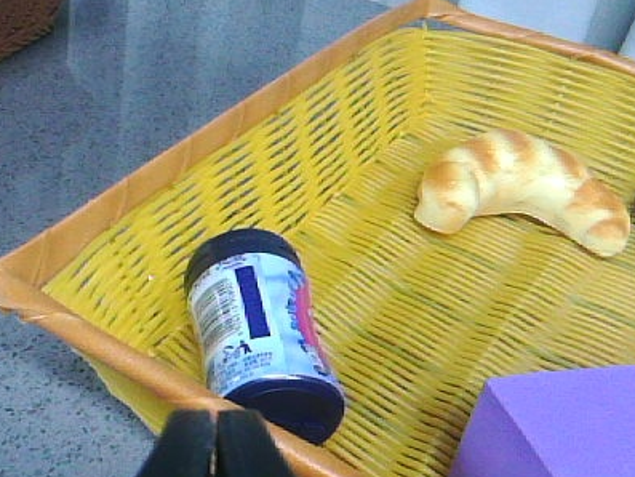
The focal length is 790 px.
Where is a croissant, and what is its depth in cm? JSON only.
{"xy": [501, 173], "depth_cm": 41.5}
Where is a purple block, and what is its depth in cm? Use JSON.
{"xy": [587, 471], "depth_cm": 22.8}
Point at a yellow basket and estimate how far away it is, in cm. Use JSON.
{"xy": [320, 157], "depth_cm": 41.0}
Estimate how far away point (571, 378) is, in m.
0.260
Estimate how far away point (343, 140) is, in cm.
42.7
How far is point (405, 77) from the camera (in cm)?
48.0
